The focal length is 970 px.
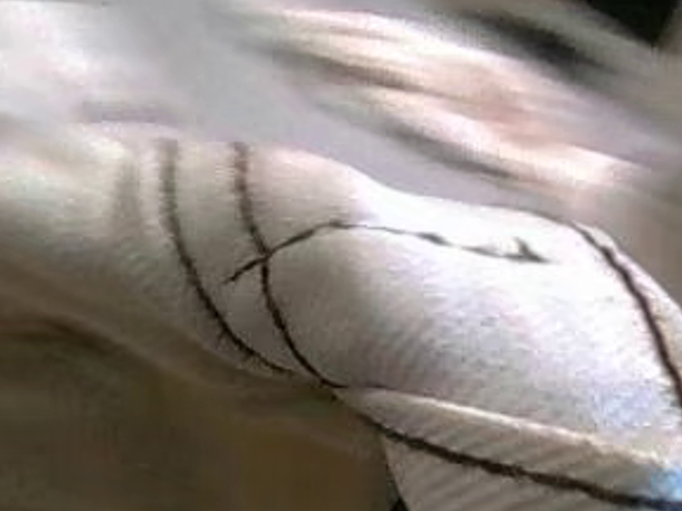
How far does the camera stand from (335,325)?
0.068 m

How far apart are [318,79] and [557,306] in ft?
2.914

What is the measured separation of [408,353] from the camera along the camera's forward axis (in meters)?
0.064

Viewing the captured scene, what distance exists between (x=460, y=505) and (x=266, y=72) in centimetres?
90.6

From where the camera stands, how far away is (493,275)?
0.064 meters

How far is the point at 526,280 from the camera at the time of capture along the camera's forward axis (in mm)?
64

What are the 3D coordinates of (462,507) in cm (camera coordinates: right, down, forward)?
(0.7, 1.6, 5.9)

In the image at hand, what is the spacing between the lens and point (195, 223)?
0.079 meters

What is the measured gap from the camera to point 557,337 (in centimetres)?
6.1

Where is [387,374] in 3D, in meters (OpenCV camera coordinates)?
(0.003, 0.008, 0.065)

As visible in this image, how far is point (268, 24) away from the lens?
103.7cm

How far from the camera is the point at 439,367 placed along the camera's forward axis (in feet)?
0.207

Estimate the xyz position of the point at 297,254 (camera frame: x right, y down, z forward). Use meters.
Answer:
(-0.003, 0.000, 0.071)

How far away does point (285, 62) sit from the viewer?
0.966 meters
